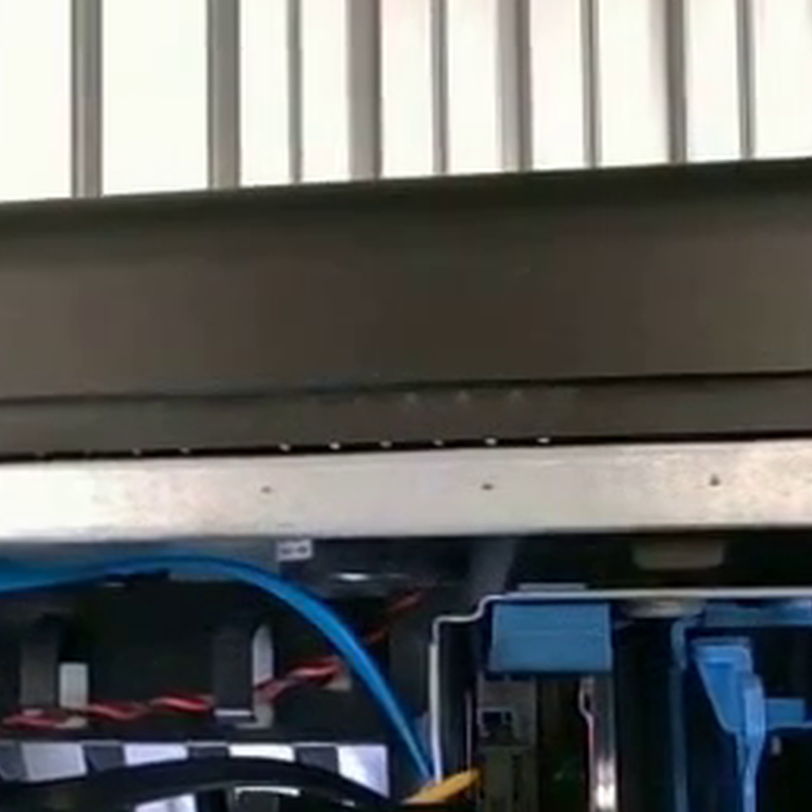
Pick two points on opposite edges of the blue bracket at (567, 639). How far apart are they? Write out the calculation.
Actual size ≈ 1.6 cm
Edge pixels: (490, 639), (609, 639)
Size in the image = 609 - 490 = 119 px
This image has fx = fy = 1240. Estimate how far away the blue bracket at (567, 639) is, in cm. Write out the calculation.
Distance from the camera = focal length · actual size / size in the image = 1240 · 1.6 / 119 = 16.7 cm
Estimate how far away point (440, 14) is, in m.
0.340
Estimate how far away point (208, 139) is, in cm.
34.7
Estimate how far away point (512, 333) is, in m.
0.155
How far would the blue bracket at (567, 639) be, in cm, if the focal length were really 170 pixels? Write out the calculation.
Distance from the camera = focal length · actual size / size in the image = 170 · 1.6 / 119 = 2.3 cm
